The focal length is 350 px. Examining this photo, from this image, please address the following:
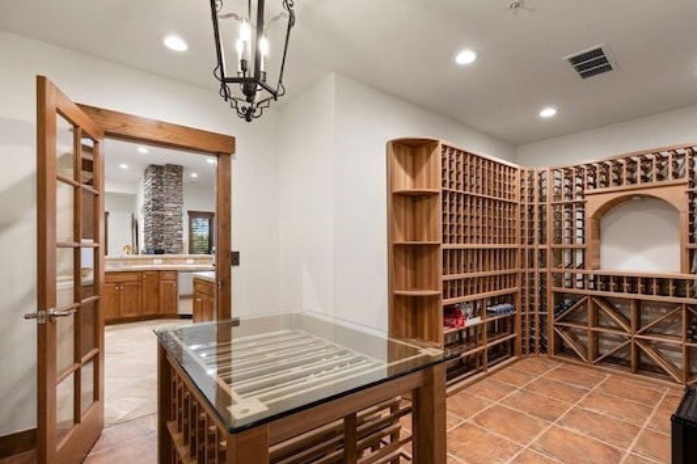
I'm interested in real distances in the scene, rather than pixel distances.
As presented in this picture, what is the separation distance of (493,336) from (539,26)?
301 cm

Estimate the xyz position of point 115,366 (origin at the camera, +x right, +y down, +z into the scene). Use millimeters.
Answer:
(-2518, 1471, 3833)

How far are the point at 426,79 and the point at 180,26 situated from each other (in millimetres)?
1833

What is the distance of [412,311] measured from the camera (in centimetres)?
315

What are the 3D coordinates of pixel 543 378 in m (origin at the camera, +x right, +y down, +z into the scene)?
(1.95, 1.46, 3.29)

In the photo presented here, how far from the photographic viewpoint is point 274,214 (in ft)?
11.0

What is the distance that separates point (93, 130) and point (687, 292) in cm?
497

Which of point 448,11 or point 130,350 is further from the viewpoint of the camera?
point 130,350

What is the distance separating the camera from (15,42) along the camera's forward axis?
7.79 feet

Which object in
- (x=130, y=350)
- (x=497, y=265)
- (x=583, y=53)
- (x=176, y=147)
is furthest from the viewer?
(x=130, y=350)

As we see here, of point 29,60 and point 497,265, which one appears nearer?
point 29,60

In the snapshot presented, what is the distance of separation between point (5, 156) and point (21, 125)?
0.74 feet

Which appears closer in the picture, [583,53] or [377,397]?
[377,397]

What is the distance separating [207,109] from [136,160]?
14.8 ft

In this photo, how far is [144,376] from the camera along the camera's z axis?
11.6 feet

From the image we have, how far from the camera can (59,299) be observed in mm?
2051

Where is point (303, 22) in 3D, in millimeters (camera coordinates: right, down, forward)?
(-272, -1286, 2210)

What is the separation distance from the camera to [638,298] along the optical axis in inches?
128

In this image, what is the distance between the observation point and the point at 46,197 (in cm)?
179

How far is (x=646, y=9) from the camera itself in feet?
6.62

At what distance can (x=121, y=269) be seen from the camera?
594 centimetres

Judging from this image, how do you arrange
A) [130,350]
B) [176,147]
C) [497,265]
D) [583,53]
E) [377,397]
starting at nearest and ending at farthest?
[377,397] < [583,53] < [176,147] < [497,265] < [130,350]

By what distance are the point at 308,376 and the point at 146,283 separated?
595 cm
